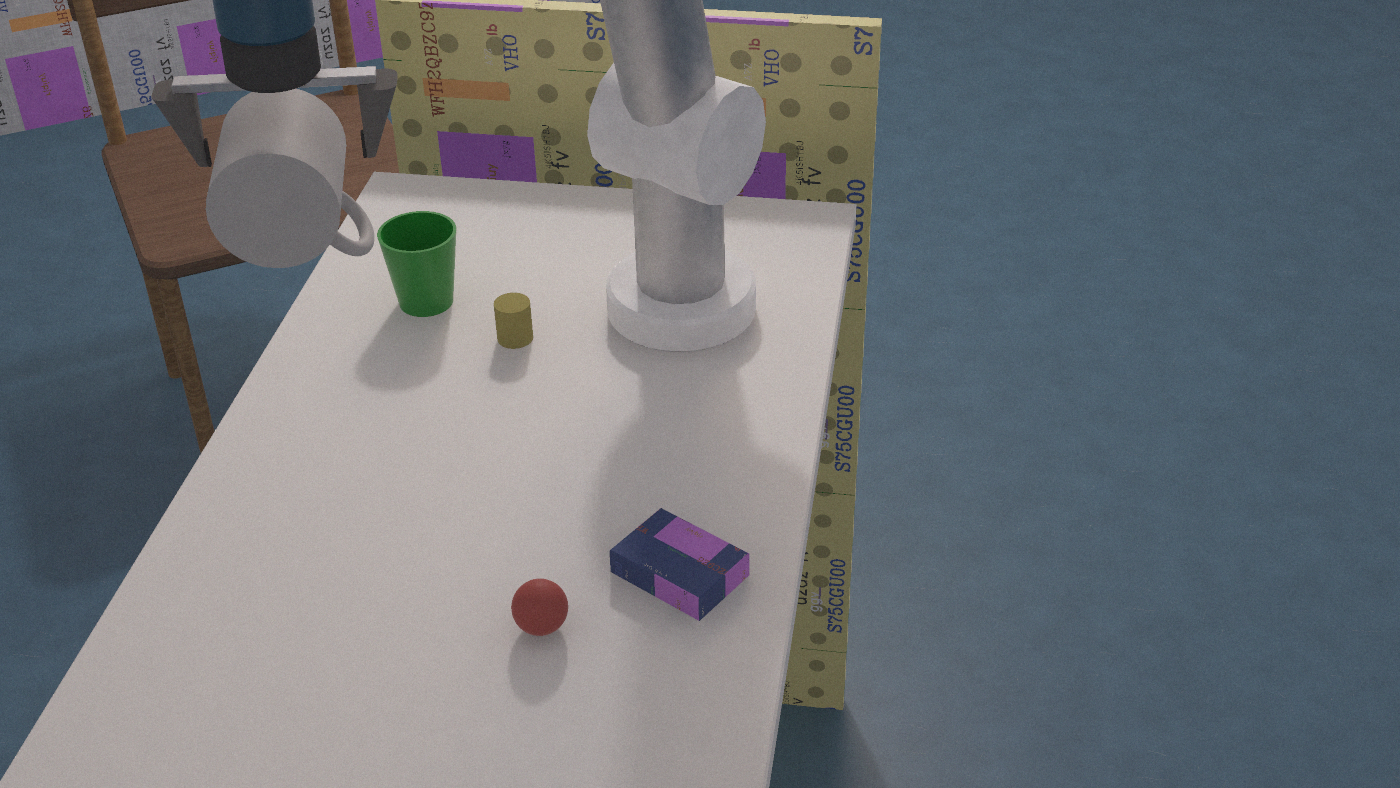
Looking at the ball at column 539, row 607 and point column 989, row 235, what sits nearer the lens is the ball at column 539, row 607.
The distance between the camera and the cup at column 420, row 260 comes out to 1.5m.
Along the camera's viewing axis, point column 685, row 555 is 1.3m out.
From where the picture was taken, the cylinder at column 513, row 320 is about 1.5m away.
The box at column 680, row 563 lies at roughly 1.2m from the camera.
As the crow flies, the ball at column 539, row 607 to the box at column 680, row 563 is 0.1m.
